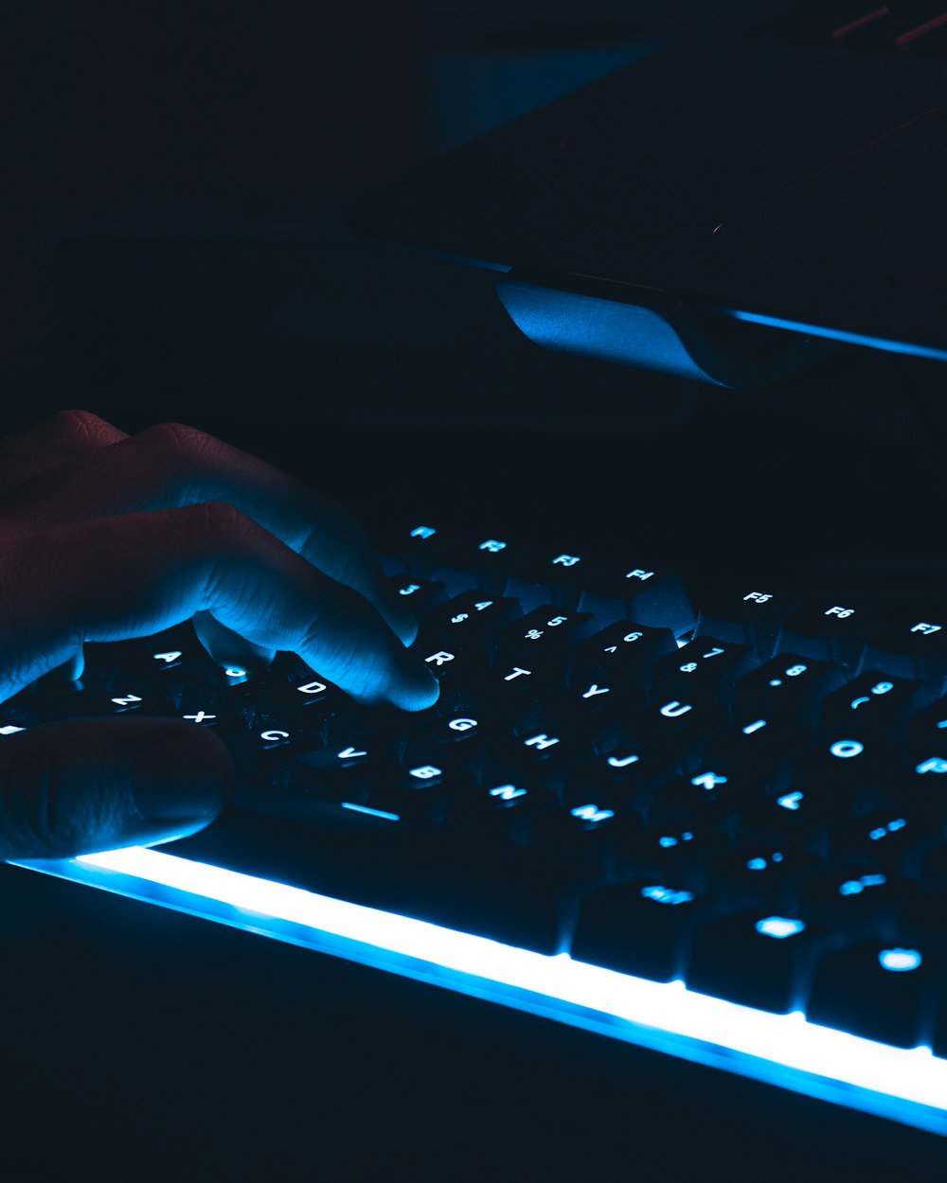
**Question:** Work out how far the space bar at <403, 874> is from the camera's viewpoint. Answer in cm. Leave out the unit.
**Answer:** 47.2

